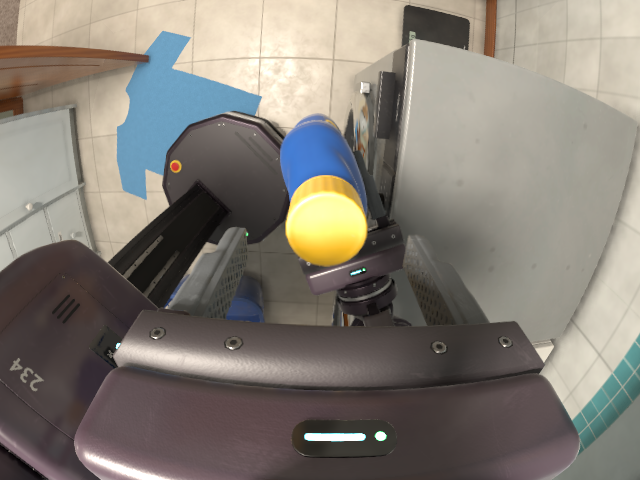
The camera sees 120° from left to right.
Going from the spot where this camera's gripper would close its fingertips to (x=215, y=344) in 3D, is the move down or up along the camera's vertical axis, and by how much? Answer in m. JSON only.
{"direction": "down", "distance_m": 0.021}

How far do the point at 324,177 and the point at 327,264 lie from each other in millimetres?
56

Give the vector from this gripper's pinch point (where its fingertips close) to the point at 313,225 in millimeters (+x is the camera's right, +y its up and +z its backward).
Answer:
(-8, 12, -14)

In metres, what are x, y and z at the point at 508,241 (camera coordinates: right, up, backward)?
(0.357, -0.003, -0.506)

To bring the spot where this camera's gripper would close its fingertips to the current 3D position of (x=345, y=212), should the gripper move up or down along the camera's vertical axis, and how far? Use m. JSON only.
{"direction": "up", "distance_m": 0.020}

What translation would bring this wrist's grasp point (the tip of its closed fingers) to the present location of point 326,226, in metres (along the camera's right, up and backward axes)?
(0.000, 0.012, -0.014)

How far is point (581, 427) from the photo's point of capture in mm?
478

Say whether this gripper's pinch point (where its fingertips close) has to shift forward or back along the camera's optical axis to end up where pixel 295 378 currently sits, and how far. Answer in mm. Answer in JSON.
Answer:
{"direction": "back", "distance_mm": 103}

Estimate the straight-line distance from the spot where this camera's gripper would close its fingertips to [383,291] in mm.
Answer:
176

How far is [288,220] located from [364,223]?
0.145 feet

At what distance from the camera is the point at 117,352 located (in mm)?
60

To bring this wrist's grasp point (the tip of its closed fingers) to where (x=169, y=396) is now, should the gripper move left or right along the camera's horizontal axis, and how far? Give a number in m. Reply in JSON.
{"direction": "left", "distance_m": 0.034}

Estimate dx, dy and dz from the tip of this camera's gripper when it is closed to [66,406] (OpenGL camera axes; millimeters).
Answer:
(-242, -152, -23)

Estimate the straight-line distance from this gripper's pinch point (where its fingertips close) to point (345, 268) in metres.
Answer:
0.156

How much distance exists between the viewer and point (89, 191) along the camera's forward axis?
1327 millimetres

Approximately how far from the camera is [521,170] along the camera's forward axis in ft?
1.458

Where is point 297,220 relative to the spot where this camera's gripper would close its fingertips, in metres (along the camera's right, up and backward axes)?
(-0.017, 0.015, -0.013)

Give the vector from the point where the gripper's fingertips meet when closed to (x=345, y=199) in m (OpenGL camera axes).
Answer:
(0.010, 0.027, -0.006)

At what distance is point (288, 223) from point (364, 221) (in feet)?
0.145

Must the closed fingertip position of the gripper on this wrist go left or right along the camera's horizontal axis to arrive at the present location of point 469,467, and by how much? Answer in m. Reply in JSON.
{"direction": "right", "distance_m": 0.023}
